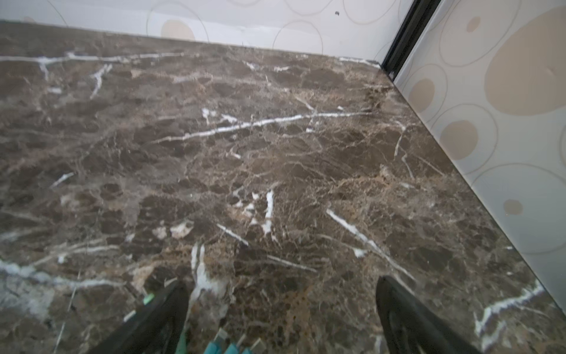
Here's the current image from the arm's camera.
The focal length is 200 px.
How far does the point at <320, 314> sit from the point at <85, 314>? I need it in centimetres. The distance separating the point at <85, 314> and the point at <320, 314> is roughly 14.6 centimetres.
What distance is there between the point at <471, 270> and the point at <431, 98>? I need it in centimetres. Measured point to point, the point at <471, 270> and the point at <431, 98> are 29.5 centimetres apart.
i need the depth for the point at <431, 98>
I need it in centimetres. The point at <431, 98> appears at a camera distance of 35.4 centimetres.
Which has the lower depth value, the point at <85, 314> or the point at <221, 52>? Comparing the point at <85, 314> and the point at <221, 52>, the smaller distance from the camera belongs to the point at <85, 314>.
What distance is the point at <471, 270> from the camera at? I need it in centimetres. The estimated depth of the point at <471, 270> from the camera is 16.9 centimetres.
